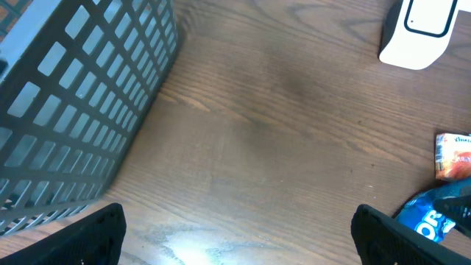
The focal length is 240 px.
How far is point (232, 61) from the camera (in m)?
0.452
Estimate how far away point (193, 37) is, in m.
0.466
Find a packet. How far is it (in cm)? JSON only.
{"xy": [453, 143], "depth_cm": 38.0}
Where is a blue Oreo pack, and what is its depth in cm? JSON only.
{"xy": [419, 217], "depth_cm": 34.6}
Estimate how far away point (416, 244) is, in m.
0.064
